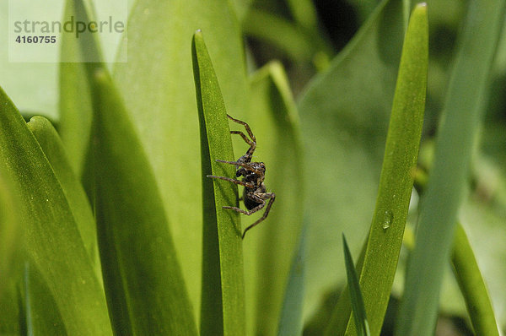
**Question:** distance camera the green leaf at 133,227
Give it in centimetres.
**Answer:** Close to 9.3 cm.

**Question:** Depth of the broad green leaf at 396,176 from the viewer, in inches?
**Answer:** Around 3.7 in.

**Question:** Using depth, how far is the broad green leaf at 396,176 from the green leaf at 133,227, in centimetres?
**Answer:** Somewhere around 3.5 cm.

